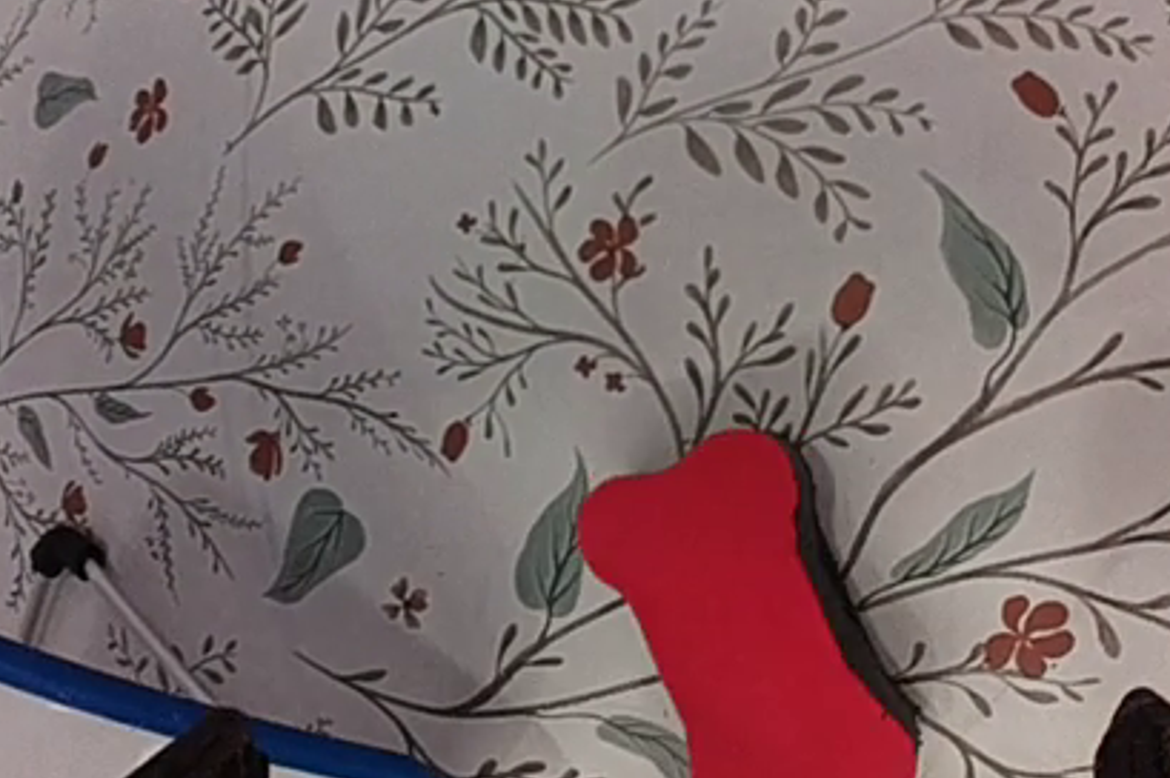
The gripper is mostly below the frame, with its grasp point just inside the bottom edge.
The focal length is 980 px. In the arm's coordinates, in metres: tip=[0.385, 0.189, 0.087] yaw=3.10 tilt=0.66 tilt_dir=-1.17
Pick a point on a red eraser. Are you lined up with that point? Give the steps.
Red eraser: at (799, 725)
Spot straight below the gripper: (796, 641)
Gap right in the image ≈ 0.000 m
Gap up in the image ≈ -0.014 m
Image right, in the arm's axes = (cos(yaw), sin(yaw)) = (cos(3.10), sin(3.10)) = (-0.999, 0.042)
Image up, in the arm's axes = (-sin(yaw), cos(yaw)) = (-0.042, -0.999)
Move = gap right × image right + gap up × image up = 0.000 × (-0.999, 0.042) + (-0.014) × (-0.042, -0.999) = (0.001, 0.014) m
New position = tip + move = (0.385, 0.189) + (0.001, 0.014) = (0.386, 0.203) m
Distance to move = √(0.001² + 0.014²) = 0.014 m
Lined up (within 0.02 m)? 0.014 < 0.02, so yes
